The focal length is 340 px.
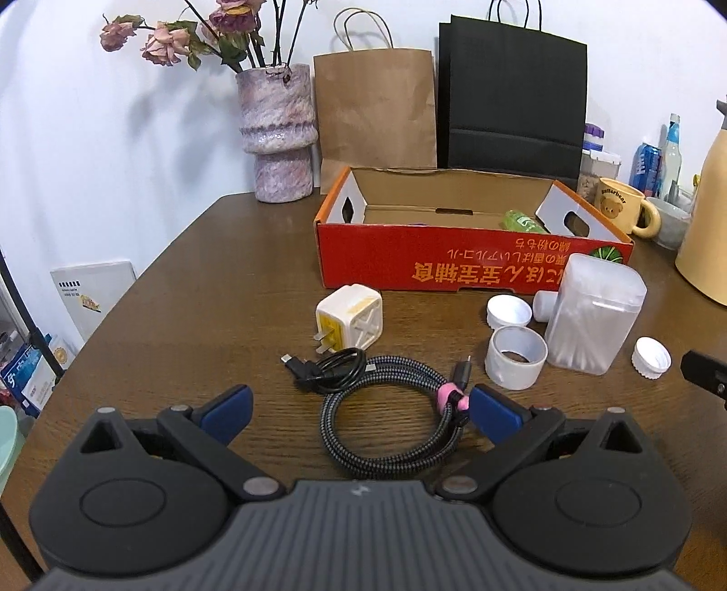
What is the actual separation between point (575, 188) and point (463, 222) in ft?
0.869

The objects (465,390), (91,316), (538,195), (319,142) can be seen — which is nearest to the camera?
(465,390)

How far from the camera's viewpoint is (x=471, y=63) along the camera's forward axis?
414 mm

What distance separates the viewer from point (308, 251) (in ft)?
1.331

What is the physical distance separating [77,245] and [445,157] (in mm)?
1008

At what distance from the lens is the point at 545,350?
21.8 centimetres

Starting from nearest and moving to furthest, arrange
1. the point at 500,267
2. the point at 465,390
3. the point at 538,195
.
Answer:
the point at 465,390 < the point at 500,267 < the point at 538,195

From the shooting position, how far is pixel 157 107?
54.1cm

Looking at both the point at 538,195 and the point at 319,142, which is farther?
the point at 319,142

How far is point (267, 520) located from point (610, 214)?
0.646 metres

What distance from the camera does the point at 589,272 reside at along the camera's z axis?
0.201 metres

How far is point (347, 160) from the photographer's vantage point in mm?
566

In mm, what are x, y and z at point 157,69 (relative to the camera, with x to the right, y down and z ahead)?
(-433, -495, 488)

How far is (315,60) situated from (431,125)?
238mm

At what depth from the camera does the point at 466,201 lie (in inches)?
19.27

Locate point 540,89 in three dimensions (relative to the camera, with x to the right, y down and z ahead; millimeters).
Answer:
(295, -354, 420)

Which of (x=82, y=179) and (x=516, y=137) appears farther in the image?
(x=82, y=179)

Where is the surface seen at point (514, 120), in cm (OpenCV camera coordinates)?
(25.0, -30.2, 45.9)

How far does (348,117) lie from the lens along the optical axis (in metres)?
0.523

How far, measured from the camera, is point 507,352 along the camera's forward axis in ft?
0.825

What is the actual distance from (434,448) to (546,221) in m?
0.416

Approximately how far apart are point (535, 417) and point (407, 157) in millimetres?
535

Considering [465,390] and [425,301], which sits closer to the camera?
[465,390]
